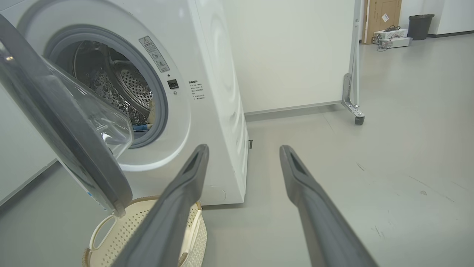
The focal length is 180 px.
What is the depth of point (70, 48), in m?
0.40
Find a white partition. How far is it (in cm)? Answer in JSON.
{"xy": [296, 52], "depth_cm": 87.4}
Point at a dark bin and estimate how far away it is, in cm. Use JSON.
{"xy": [420, 26], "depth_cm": 204.1}
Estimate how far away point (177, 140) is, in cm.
49.5
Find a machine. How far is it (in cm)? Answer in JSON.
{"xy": [218, 93], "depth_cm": 44.3}
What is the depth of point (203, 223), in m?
0.50
